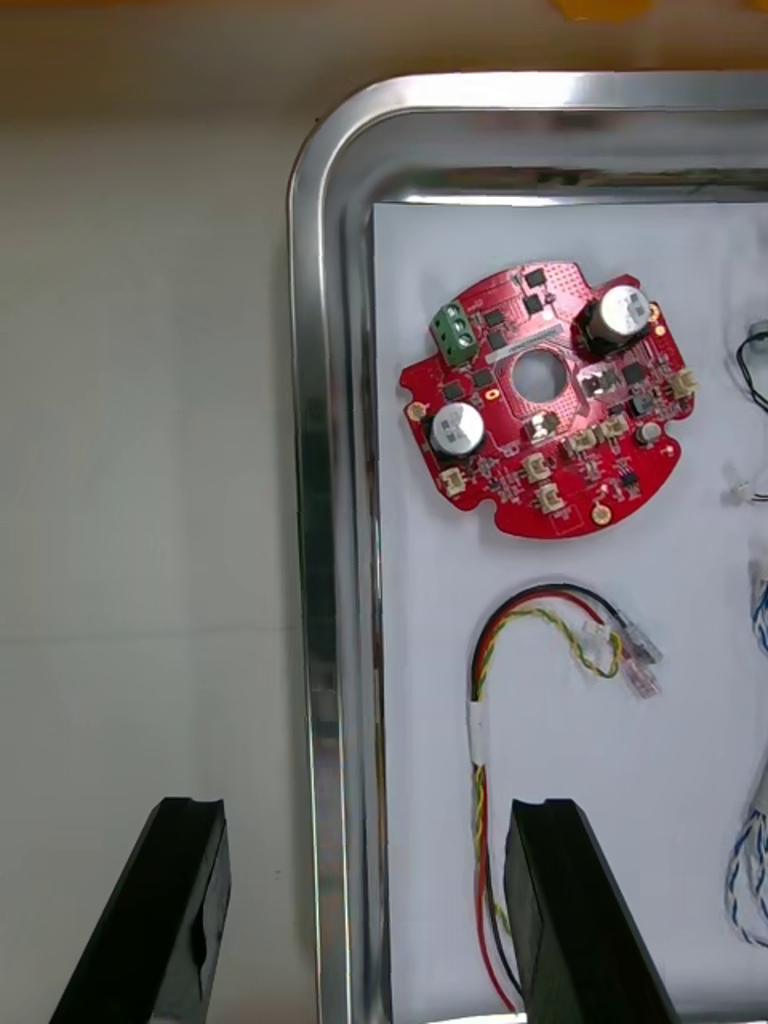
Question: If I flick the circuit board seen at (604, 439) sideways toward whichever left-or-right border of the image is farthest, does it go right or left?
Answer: left

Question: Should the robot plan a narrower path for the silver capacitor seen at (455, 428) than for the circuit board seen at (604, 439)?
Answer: yes

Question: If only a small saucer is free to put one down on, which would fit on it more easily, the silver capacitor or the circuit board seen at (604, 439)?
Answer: the silver capacitor

